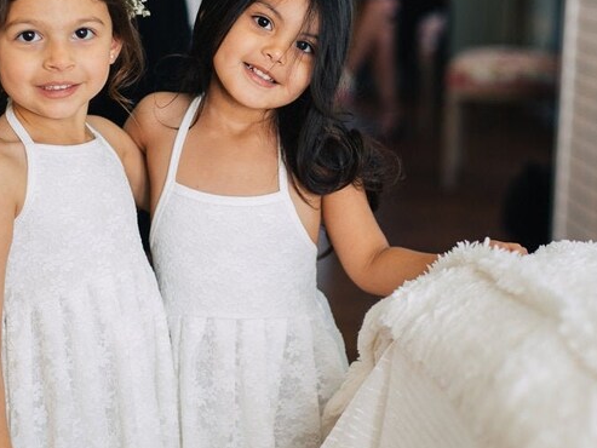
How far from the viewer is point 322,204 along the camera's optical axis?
158 centimetres

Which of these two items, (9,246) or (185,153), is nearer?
(9,246)

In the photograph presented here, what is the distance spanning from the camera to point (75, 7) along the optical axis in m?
1.33

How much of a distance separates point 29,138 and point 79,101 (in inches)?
2.9

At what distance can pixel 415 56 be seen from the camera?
774cm

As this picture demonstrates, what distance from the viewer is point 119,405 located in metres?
1.42

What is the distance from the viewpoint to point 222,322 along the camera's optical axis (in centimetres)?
154

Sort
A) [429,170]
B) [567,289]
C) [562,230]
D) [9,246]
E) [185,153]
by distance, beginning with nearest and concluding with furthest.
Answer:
1. [567,289]
2. [9,246]
3. [185,153]
4. [562,230]
5. [429,170]

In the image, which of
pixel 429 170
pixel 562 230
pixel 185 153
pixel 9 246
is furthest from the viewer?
pixel 429 170

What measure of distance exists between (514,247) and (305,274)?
1.08 feet

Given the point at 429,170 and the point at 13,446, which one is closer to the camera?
the point at 13,446

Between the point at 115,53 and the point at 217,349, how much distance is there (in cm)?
41

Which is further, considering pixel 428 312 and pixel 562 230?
pixel 562 230

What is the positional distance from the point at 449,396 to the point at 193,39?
27.4 inches

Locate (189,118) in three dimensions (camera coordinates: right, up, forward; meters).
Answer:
(-0.15, 0.14, 1.56)

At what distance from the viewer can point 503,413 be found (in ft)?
3.28

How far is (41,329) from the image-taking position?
54.0 inches

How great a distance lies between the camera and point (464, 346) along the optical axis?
111cm

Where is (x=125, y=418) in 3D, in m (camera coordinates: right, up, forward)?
(-0.21, -0.24, 1.41)

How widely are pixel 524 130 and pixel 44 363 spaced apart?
18.3 feet

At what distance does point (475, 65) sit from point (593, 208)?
1955 millimetres

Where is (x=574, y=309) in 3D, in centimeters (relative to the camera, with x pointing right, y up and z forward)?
(24, -8, 104)

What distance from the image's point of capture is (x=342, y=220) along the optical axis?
5.13ft
